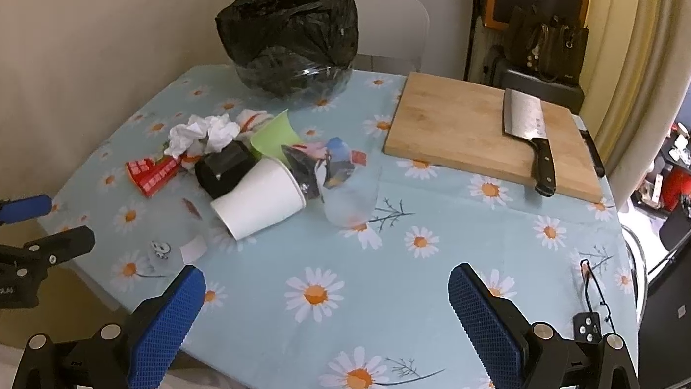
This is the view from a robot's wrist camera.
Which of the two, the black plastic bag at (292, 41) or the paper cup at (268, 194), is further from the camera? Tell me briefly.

The black plastic bag sits farther back.

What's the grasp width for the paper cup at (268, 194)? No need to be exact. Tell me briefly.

About 63mm across.

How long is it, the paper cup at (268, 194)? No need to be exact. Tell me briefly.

That's around 91mm.

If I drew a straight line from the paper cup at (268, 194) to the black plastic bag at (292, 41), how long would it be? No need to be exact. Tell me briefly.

They're about 239mm apart.

